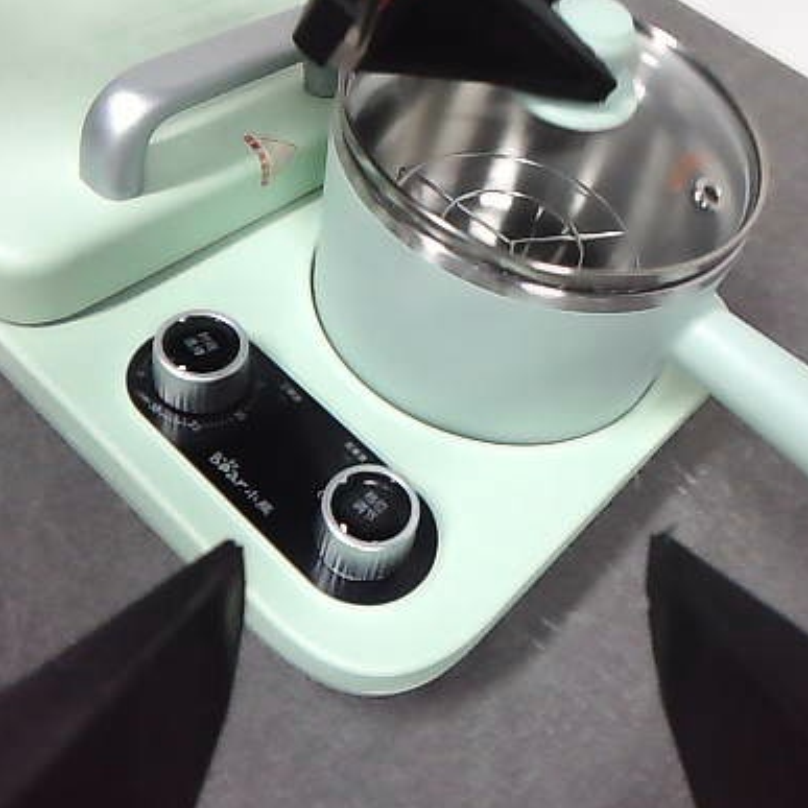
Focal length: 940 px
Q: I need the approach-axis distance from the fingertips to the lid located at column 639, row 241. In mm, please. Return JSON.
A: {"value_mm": 254}
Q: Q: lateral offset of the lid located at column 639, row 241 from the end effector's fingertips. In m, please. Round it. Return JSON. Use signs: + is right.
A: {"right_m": 0.08}
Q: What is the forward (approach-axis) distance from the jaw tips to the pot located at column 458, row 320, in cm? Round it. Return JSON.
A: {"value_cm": 19}
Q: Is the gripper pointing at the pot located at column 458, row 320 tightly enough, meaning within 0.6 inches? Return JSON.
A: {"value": false}
